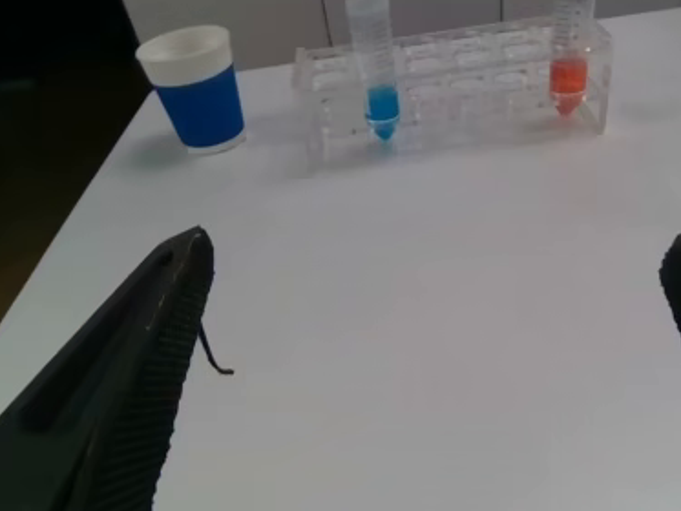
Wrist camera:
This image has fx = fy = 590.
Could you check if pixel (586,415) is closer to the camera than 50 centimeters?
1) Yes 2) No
1)
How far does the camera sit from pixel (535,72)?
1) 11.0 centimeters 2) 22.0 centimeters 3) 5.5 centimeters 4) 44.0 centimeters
4)
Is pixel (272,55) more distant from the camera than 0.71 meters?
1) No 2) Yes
2)
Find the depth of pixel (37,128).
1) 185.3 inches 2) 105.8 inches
2)
